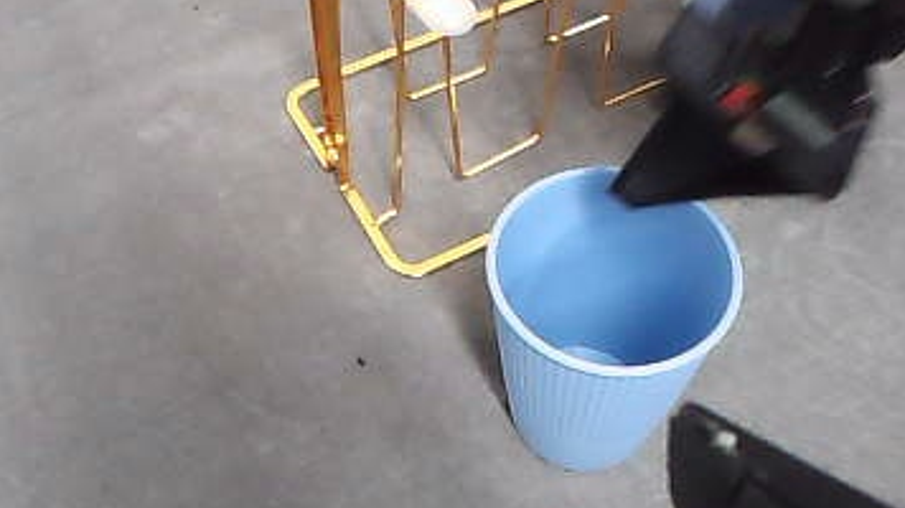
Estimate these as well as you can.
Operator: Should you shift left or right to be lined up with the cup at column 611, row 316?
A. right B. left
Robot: A
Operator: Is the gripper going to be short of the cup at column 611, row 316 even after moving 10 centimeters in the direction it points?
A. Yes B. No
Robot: A
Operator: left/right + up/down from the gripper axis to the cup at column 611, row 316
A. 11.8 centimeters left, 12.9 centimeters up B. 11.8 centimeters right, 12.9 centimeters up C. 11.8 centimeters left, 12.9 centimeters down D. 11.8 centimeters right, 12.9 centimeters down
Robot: D
